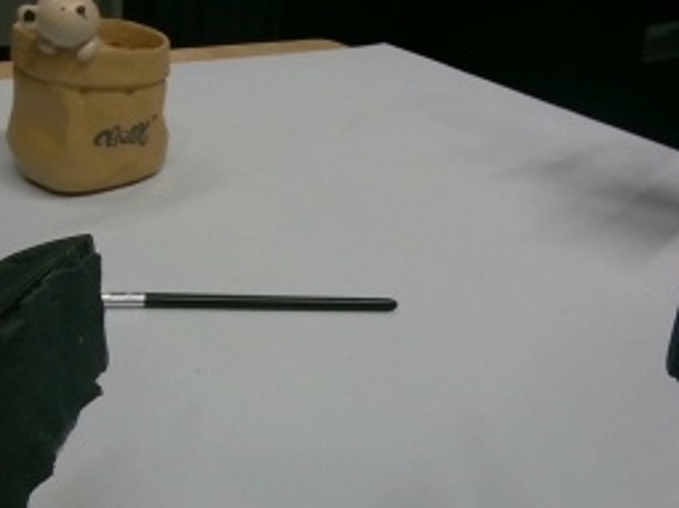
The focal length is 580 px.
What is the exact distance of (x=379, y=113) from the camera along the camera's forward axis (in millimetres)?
521

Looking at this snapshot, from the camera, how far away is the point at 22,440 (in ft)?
0.228

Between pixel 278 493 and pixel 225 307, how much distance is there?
0.092m

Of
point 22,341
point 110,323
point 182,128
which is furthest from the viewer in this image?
point 182,128

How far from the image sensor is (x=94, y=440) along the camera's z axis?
0.185 metres

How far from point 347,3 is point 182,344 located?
5.037 ft

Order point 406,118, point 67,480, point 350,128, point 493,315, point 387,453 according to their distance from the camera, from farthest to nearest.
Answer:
point 406,118, point 350,128, point 493,315, point 387,453, point 67,480

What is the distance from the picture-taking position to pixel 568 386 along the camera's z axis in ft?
0.845

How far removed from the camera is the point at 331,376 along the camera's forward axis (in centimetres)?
23.2

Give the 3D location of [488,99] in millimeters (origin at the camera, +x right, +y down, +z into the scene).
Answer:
(164, -170, 634)

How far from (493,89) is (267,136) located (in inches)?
14.22

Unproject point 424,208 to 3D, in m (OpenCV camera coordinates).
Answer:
(0.055, -0.030, 0.377)

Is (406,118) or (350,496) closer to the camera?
(350,496)

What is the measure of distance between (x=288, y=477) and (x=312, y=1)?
5.240ft

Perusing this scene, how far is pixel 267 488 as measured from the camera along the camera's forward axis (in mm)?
185

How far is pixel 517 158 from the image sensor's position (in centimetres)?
49.3

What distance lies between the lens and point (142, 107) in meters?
0.306

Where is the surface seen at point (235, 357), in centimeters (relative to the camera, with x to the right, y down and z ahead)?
(-4.1, 4.1, 22.9)

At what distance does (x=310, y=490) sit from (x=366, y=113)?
15.23 inches

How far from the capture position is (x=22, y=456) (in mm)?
70

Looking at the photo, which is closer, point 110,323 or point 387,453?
point 387,453

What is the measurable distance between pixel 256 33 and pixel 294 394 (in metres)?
2.771

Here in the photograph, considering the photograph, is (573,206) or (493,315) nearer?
(493,315)
